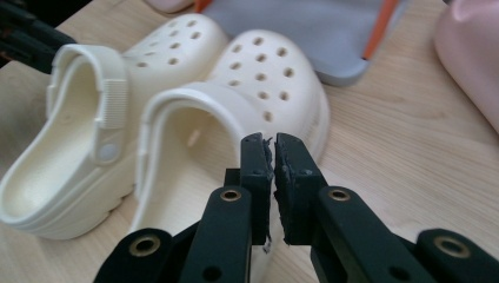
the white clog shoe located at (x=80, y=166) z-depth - 19.9 centimetres
